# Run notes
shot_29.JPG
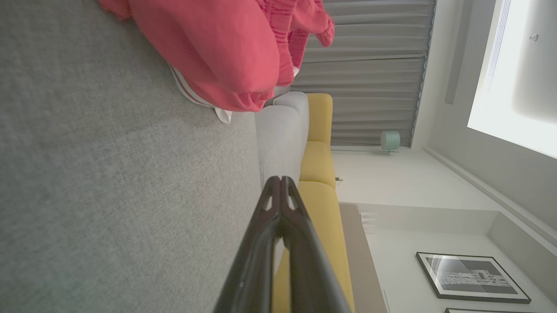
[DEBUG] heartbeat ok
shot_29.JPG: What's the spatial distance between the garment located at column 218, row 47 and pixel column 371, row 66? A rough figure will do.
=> about 377 centimeters
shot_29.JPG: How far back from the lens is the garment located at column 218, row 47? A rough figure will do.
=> about 9 centimeters
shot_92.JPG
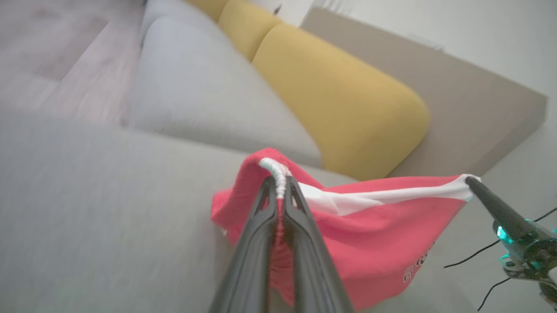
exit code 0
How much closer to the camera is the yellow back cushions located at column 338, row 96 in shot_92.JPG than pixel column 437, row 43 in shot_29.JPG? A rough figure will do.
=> 214 centimeters
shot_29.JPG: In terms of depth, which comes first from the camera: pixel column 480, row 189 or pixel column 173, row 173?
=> pixel column 173, row 173
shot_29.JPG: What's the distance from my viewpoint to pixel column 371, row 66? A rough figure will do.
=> about 324 centimeters
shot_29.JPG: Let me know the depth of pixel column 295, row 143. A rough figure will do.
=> about 120 centimeters
